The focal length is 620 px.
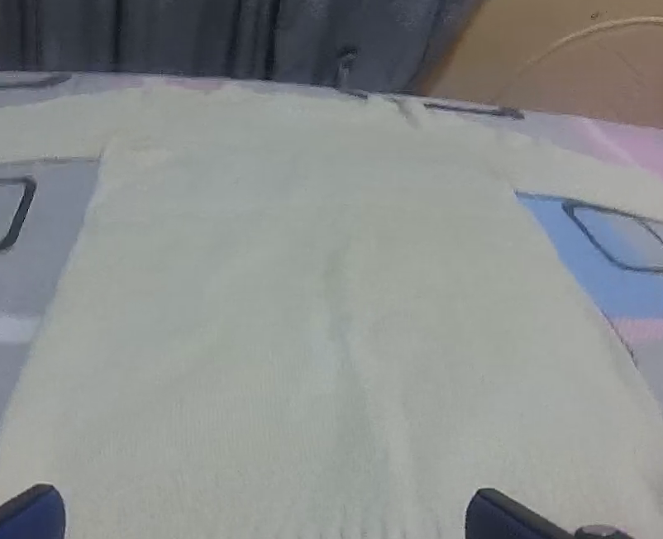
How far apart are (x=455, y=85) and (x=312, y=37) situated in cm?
42.2

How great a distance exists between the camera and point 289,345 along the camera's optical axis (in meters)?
0.32

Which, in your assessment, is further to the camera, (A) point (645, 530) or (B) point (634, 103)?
(B) point (634, 103)

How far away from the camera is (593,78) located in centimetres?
162.0

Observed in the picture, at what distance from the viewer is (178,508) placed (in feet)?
0.75

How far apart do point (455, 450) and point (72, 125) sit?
1.441ft

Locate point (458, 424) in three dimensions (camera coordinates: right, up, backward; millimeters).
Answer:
(64, -75, -292)

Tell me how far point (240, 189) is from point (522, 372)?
0.799ft

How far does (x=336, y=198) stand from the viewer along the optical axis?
0.47m

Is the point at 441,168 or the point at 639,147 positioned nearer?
the point at 441,168

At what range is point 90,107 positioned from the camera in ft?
1.81

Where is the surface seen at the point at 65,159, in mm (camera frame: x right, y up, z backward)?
(-213, 95, -460)

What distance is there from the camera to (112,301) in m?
0.32

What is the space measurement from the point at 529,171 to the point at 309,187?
0.802ft

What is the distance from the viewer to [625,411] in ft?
1.04

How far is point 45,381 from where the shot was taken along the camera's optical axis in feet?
0.88

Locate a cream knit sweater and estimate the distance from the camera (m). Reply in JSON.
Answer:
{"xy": [299, 317], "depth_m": 0.344}

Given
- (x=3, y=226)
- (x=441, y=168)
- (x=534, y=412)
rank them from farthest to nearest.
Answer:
(x=441, y=168)
(x=3, y=226)
(x=534, y=412)
